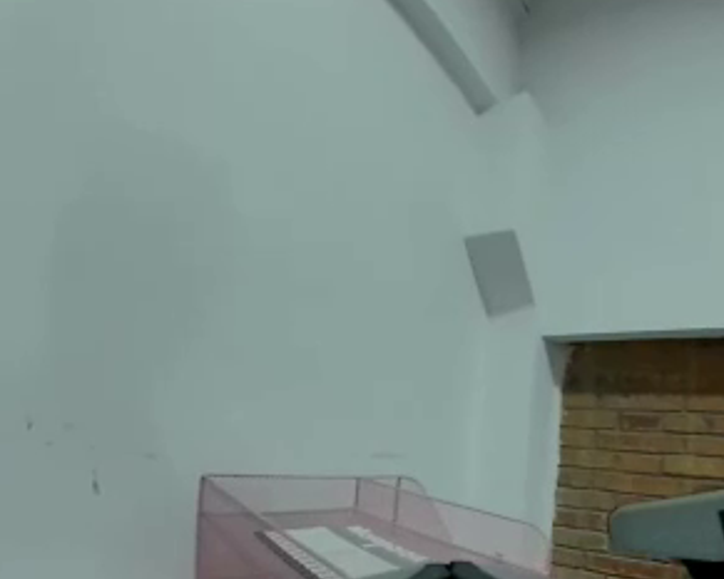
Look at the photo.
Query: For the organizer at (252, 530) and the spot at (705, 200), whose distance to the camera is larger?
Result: the spot at (705, 200)
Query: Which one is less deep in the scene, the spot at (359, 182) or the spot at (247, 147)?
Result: the spot at (247, 147)
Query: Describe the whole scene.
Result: The view looks up at a large pale wall with a few scuff marks and a grey rectangular panel near the corner. A pink mesh tray holding some papers sits at the bottom, and a brick surface shows through an opening on the right.
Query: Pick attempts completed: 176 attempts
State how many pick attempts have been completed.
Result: 176 pick attempts have been completed.
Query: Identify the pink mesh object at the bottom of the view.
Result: It is a mesh desk organizer tray.
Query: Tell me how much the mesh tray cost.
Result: I can't tell what the mesh tray cost from this photo.
